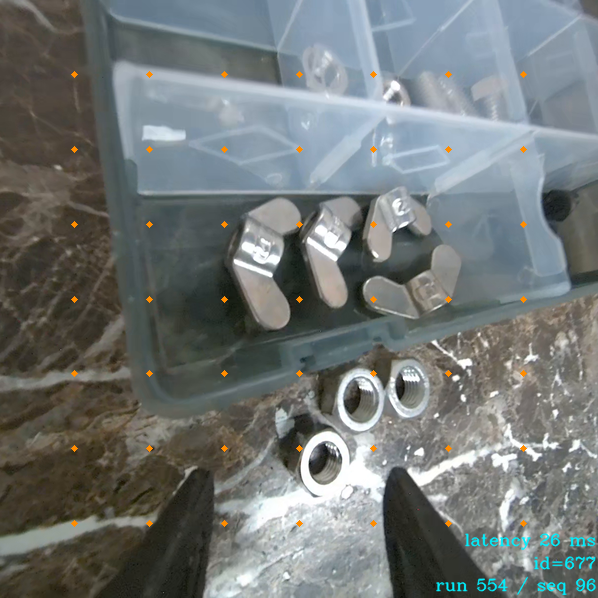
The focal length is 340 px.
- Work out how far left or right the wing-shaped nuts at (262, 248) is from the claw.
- 1.1 cm to the left
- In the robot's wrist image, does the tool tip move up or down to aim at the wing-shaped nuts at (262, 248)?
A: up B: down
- A
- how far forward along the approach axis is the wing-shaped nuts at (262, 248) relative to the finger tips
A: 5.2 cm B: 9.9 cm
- A
